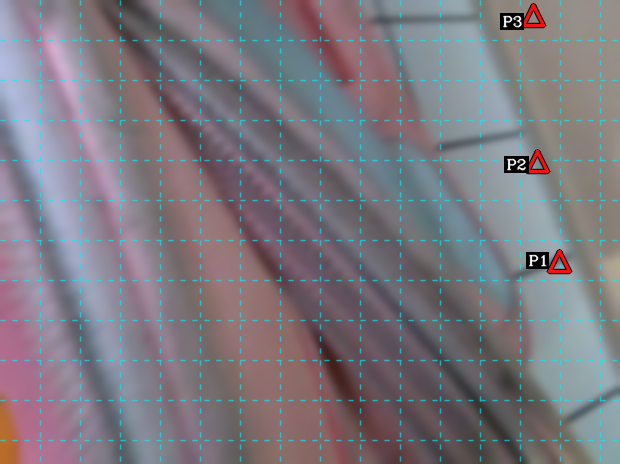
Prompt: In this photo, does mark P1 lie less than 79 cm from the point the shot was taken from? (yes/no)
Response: yes

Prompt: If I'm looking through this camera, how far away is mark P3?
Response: 50.6 cm

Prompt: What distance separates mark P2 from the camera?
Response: 50.3 cm

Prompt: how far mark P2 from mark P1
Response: 7.8 cm

